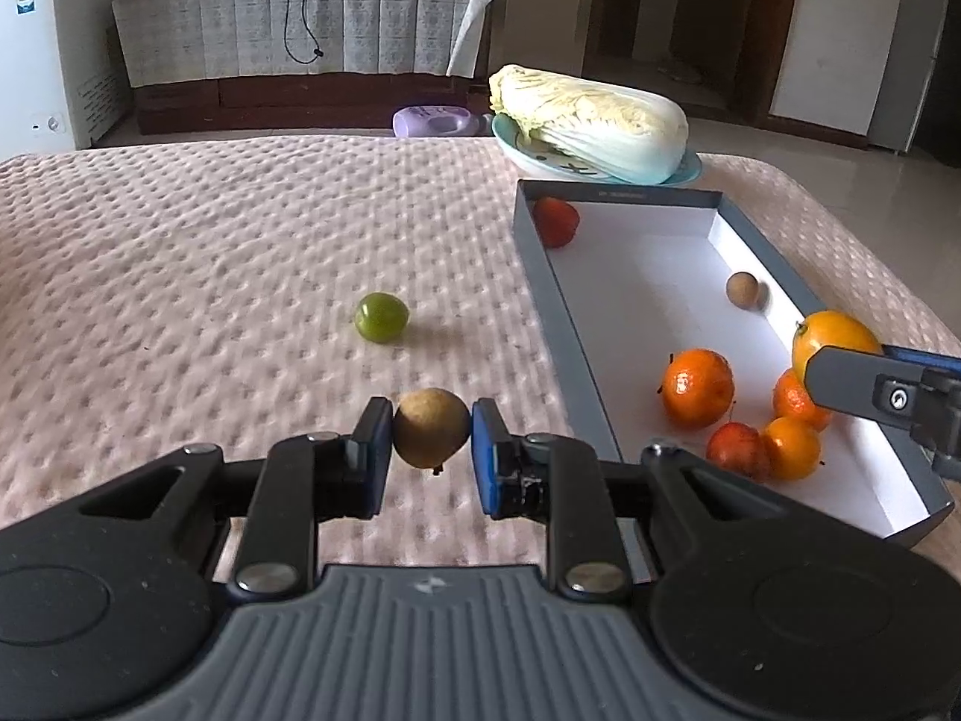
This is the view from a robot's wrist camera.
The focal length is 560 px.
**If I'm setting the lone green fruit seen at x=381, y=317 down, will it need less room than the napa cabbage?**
yes

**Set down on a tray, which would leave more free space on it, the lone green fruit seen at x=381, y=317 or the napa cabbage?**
the lone green fruit

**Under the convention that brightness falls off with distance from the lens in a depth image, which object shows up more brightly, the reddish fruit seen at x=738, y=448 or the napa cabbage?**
the reddish fruit

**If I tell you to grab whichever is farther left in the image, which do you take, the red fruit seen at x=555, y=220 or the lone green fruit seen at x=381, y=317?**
the lone green fruit

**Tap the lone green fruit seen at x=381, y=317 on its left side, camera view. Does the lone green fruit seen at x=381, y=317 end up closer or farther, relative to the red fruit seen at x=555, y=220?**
closer

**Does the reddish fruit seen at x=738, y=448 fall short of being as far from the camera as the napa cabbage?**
yes

